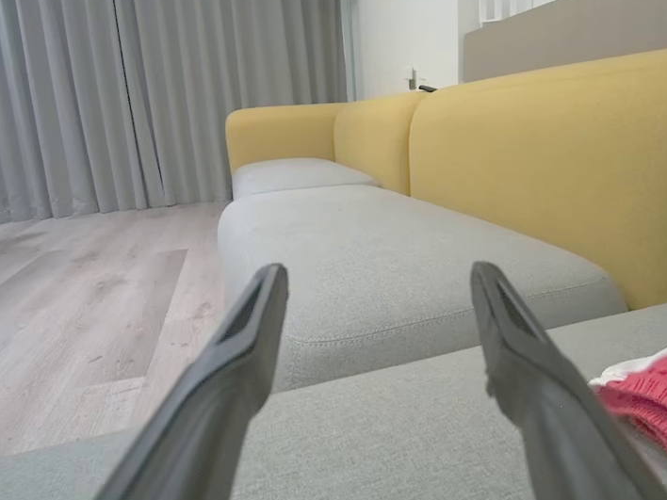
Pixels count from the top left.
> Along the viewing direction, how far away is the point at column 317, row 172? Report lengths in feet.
6.6
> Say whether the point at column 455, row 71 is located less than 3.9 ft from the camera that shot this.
No
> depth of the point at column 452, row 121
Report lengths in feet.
4.2
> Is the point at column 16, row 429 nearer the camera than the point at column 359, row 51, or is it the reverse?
point at column 16, row 429
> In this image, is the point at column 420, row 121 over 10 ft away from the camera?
No
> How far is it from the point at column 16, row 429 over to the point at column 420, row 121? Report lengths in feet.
4.4
